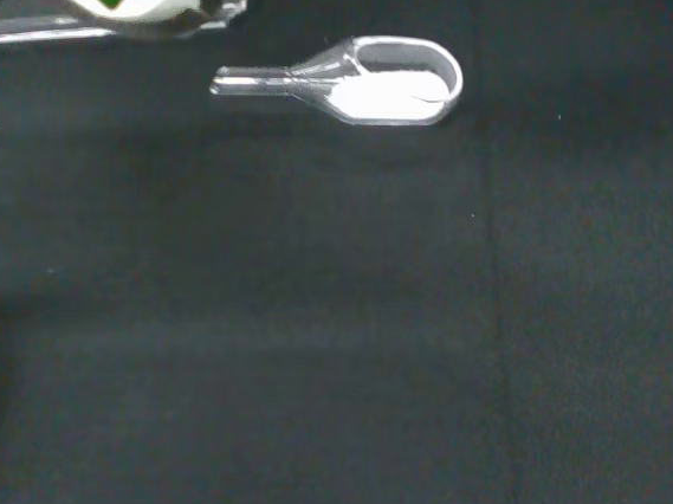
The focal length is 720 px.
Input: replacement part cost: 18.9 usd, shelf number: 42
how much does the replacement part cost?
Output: 18.9 usd
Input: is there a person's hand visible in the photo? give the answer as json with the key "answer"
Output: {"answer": "no"}
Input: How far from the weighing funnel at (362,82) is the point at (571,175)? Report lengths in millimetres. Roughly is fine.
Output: 97 mm
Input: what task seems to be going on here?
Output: maybe handling clear lab-style items
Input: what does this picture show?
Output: a clear scoop-shaped vessel with a narrow stem and something white in it lies on a dark cloth-like surface, with part of another clear item at the top left edge.
